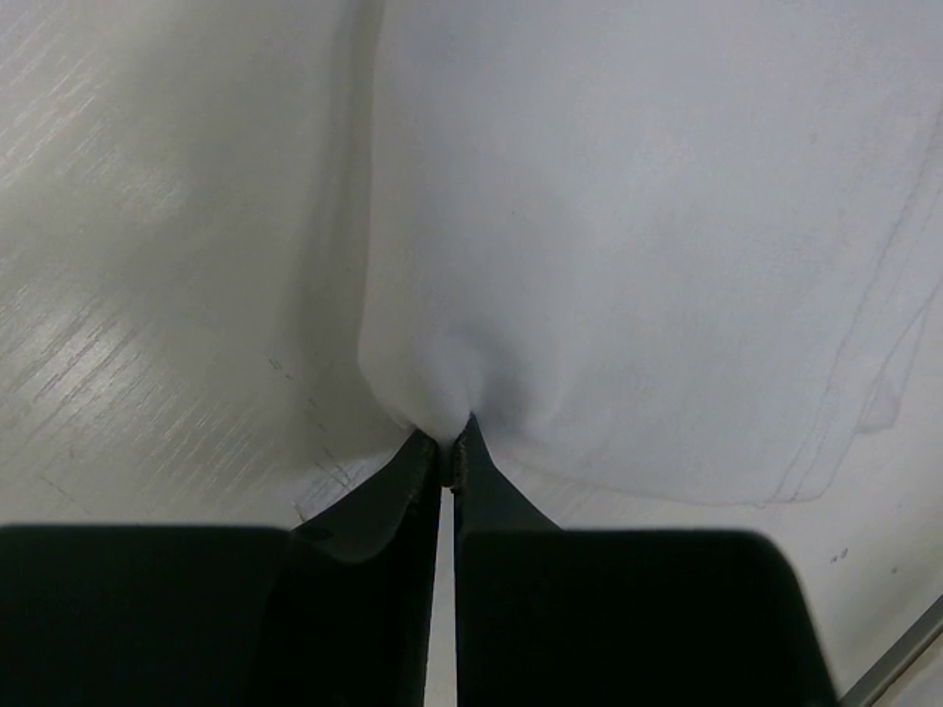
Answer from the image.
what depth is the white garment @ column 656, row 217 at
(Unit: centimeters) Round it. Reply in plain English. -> 15 cm.
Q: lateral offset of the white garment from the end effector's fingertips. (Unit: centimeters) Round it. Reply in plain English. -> 5 cm to the right.
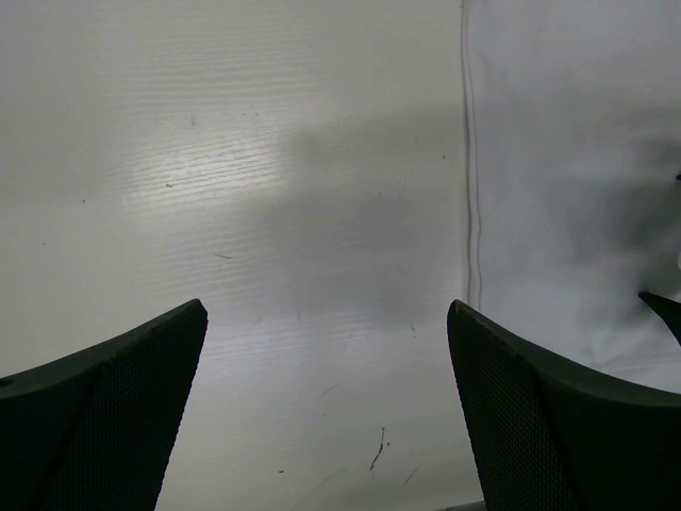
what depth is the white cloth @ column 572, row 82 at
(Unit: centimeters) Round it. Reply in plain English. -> 28 cm.
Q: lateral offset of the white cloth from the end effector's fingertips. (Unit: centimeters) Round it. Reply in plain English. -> 16 cm to the right.
